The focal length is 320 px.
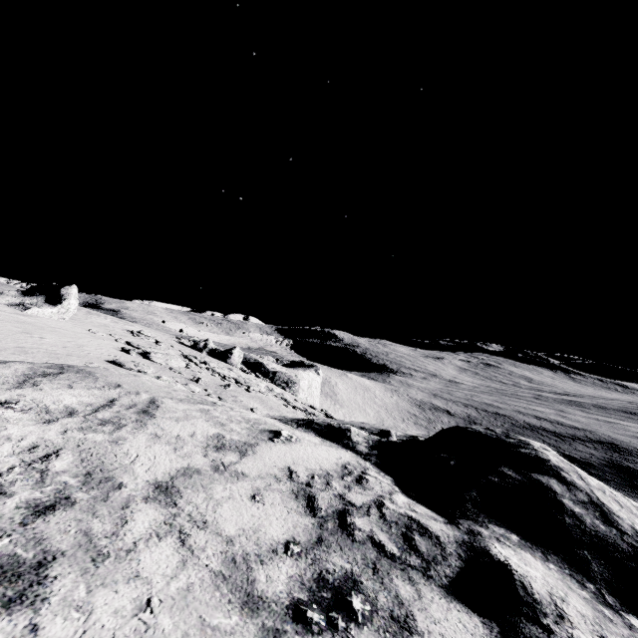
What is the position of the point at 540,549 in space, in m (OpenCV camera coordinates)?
(4.06, 4.23, 5.84)

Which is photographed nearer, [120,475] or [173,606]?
[173,606]

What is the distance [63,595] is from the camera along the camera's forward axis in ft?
9.93

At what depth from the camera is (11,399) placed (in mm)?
6230

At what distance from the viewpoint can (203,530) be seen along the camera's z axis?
4.41m

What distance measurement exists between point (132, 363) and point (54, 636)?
14.4 metres

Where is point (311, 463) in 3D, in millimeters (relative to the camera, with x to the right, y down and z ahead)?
(-168, 3244, 7184)

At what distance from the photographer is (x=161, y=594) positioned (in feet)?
11.0

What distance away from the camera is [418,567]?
15.9 ft

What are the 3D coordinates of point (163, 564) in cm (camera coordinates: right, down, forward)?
(-181, 287, 372)

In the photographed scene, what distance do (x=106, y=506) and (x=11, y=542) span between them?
1002 mm

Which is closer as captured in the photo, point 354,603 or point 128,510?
point 354,603

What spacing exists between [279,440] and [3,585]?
5.35 meters

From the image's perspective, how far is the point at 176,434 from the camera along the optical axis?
680 cm

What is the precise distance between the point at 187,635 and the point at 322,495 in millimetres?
3152

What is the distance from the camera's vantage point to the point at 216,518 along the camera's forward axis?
4.68 m

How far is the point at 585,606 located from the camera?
15.7 ft

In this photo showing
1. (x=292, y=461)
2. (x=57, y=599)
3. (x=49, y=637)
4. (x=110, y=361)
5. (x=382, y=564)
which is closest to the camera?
(x=49, y=637)

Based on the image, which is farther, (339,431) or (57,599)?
(339,431)

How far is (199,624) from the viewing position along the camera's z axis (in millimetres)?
3184

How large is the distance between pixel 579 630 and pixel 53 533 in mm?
6811

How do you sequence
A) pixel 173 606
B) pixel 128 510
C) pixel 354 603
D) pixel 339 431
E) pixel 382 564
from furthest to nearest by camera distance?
1. pixel 339 431
2. pixel 382 564
3. pixel 128 510
4. pixel 354 603
5. pixel 173 606

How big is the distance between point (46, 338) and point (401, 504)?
1642 cm
